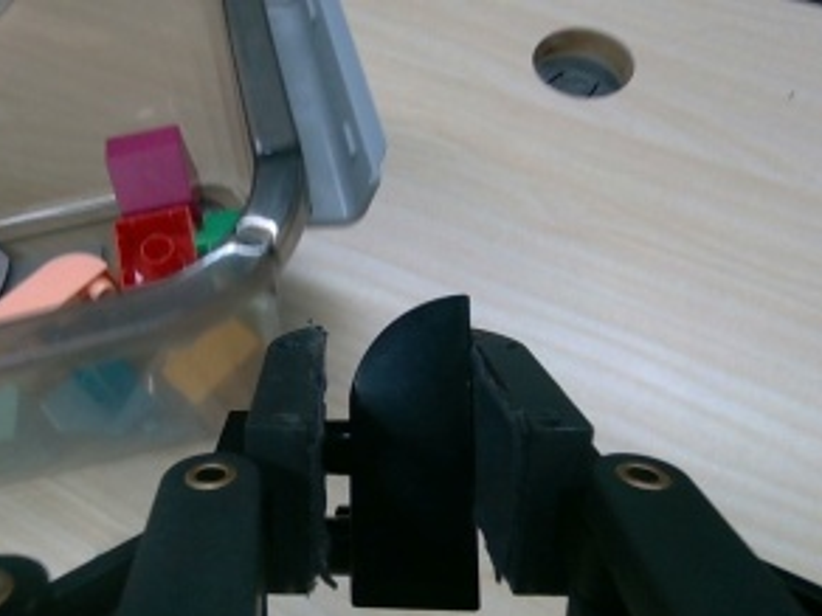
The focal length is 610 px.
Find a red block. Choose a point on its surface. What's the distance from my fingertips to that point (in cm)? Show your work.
Where the fingertips would meet: at (388, 372), depth ≈ 11.2 cm
Red block: at (156, 234), depth ≈ 25.1 cm
Forward = object depth - fingertip depth = 25.1 - 11.2 = 13.9 cm
Right of the fingertips ≈ -8.4 cm
Down from the fingertips ≈ -4.8 cm
Distance = √(forward² + right² + down²) = √(13.9² + (-8.4)² + (-4.8)²) = 16.9 cm
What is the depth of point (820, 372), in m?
0.235
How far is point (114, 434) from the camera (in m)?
0.203
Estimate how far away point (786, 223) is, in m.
0.262
